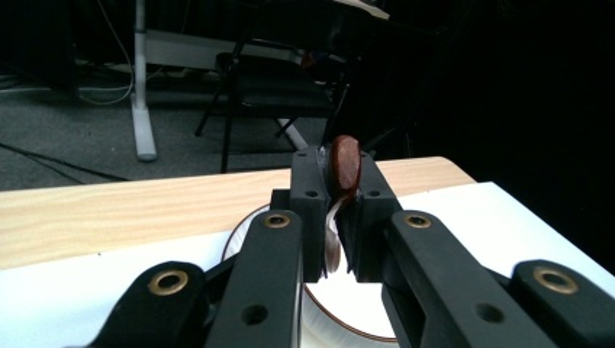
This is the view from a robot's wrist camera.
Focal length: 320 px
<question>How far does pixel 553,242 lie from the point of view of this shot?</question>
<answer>Somewhere near 464 millimetres.</answer>
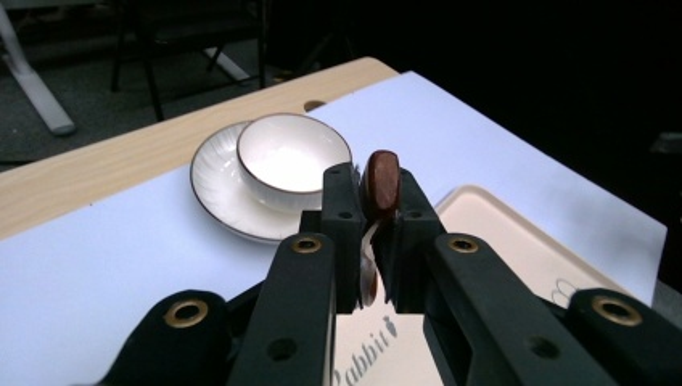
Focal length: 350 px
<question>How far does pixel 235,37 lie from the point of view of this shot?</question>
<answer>Somewhere near 1146 millimetres.</answer>
